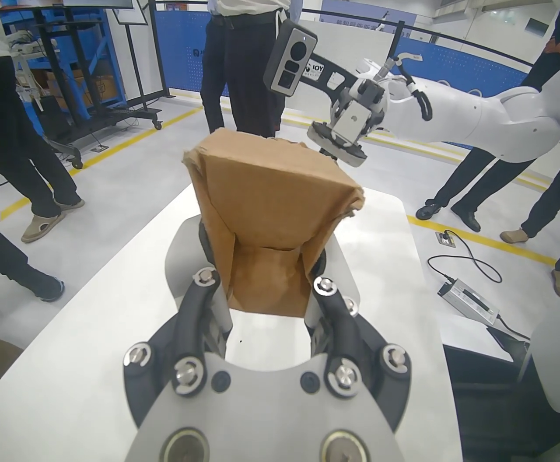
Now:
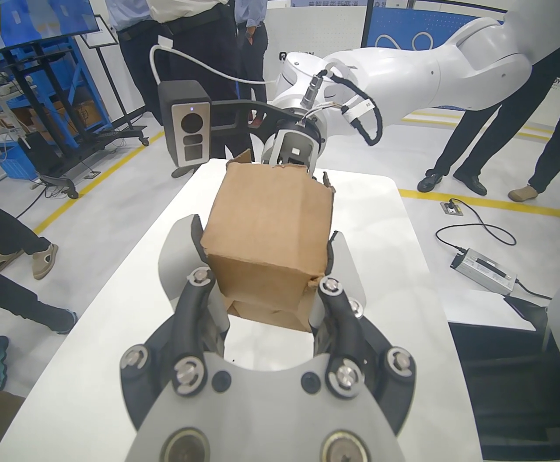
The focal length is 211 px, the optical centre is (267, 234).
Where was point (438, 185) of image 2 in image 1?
[436, 215]
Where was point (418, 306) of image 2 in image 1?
[414, 317]
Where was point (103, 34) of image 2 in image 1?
[134, 13]
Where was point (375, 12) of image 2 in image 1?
[400, 41]
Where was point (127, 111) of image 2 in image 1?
[145, 92]
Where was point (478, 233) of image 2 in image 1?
[467, 266]
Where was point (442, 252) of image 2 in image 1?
[432, 279]
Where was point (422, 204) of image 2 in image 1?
[419, 230]
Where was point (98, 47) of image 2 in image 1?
[127, 24]
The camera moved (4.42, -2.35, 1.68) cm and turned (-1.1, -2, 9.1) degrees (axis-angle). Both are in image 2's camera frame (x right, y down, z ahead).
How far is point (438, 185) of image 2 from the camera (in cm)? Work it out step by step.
Same point in image 1: (436, 215)
Lens distortion: too large to triangulate
Depth by eye ≈ 156.3 cm
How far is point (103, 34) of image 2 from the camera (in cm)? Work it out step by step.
Same point in image 1: (134, 13)
Lens distortion: too large to triangulate
Depth by eye ≈ 191.8 cm
